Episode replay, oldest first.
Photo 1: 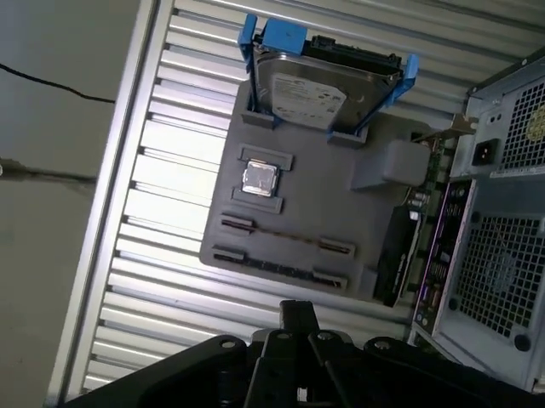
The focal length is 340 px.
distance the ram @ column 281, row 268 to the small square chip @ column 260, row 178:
10.0 centimetres
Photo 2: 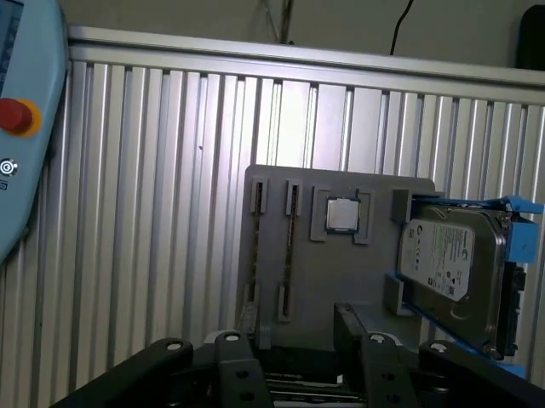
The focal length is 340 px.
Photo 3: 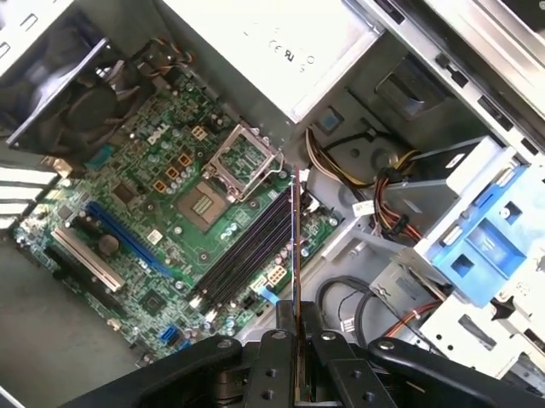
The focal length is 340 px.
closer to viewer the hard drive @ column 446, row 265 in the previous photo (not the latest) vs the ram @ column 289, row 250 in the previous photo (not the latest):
the hard drive
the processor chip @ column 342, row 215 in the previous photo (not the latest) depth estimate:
34.9 centimetres
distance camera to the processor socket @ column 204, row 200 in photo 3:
34.9 centimetres
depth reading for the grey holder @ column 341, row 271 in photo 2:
36.4 centimetres
